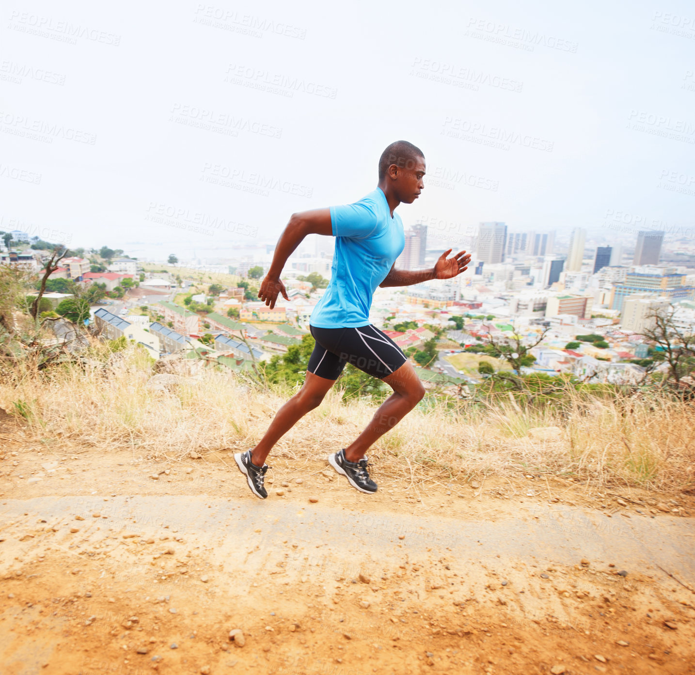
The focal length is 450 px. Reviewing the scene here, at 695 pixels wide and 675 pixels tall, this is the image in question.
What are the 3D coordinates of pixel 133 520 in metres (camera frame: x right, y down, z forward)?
(-1.11, 0.95, 2.33)

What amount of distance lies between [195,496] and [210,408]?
118cm

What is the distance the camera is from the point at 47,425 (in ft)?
11.3

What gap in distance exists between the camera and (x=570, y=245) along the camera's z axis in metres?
21.7

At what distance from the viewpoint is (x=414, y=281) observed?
2.89 m

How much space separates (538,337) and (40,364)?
25.0ft

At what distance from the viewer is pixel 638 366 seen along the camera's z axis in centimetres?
770

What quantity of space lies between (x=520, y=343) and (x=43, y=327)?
6.97 m

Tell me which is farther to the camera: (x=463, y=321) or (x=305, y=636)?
(x=463, y=321)

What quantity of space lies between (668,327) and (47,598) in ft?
25.3

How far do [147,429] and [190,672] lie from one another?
7.30 ft

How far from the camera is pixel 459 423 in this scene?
3.81 m

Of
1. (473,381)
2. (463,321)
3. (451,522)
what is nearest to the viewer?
(451,522)

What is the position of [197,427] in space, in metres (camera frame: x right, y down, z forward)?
(-1.13, 0.68, 3.40)

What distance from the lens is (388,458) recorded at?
3.25 m

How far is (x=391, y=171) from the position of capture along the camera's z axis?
2.40 metres

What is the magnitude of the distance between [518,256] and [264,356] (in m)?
18.5

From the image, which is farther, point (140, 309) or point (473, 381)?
point (140, 309)

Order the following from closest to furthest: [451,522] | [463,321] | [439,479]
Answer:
1. [451,522]
2. [439,479]
3. [463,321]

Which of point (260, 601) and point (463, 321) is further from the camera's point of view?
point (463, 321)

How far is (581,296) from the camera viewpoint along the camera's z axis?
1491 cm

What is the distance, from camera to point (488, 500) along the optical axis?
2.76m

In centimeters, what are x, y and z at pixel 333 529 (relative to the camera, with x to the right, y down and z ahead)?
(-7, 100, 235)
